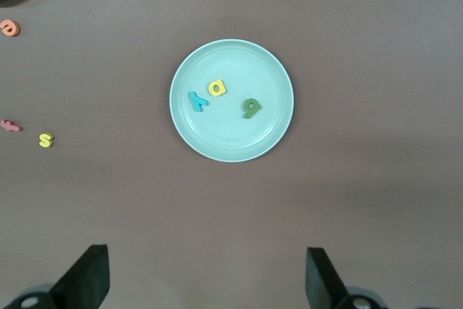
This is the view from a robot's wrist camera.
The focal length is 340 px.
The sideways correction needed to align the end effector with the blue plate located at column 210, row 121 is 2.4 cm to the left.
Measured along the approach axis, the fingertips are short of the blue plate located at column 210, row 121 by 41.3 cm.
